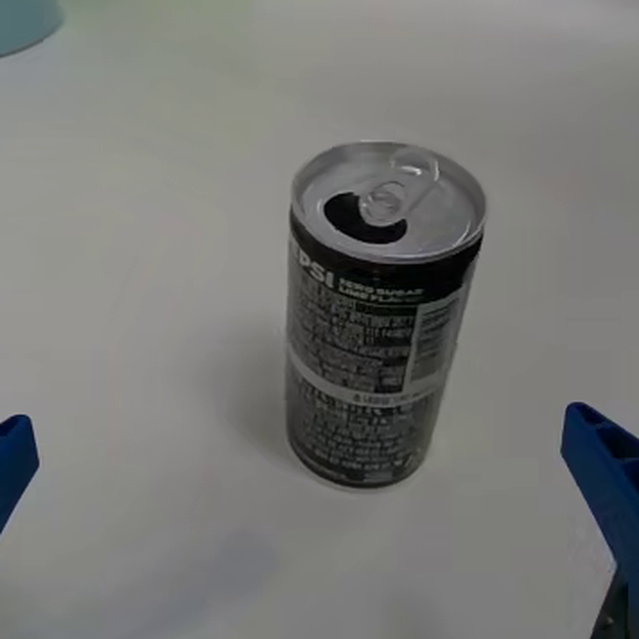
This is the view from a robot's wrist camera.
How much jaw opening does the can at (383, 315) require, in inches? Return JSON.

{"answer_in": 1.9}

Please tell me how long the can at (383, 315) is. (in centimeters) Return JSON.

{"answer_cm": 11.3}

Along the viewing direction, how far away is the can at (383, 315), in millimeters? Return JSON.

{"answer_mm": 178}

